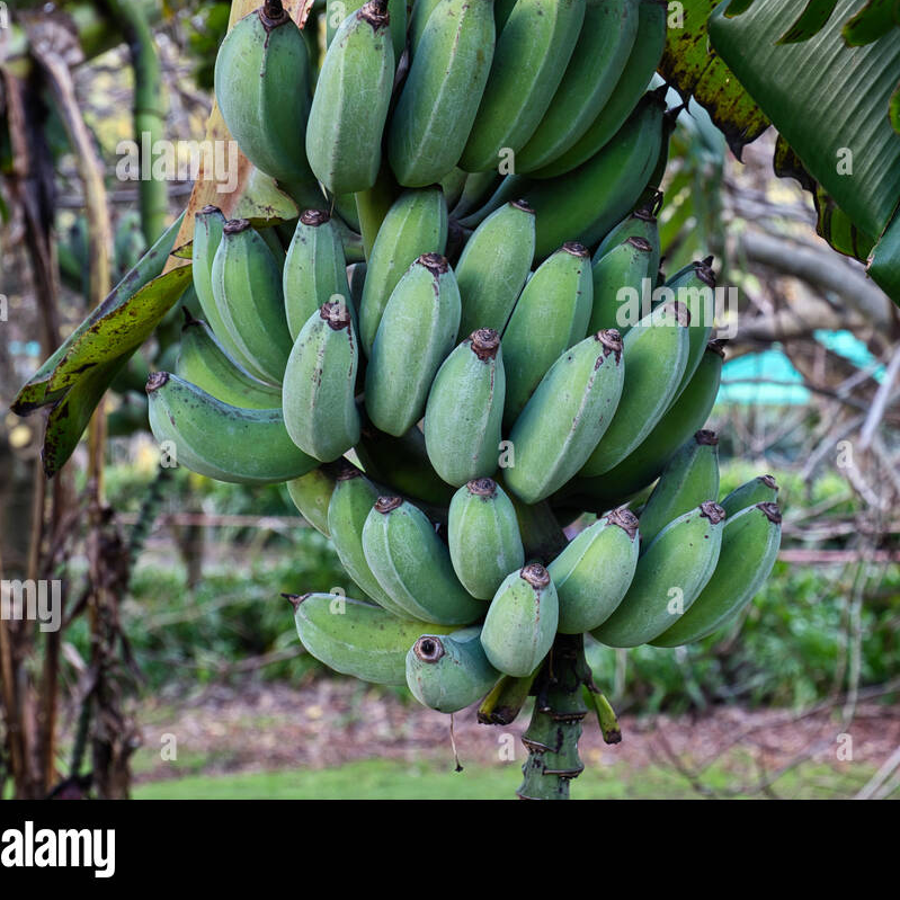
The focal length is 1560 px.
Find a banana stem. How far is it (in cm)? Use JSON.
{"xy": [555, 723], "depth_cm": 85.1}
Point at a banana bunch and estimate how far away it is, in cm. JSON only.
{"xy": [471, 310], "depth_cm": 89.6}
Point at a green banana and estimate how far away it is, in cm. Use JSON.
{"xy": [526, 64], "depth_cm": 89.5}
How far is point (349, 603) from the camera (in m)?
0.902
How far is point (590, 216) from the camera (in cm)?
96.7
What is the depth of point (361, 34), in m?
0.852
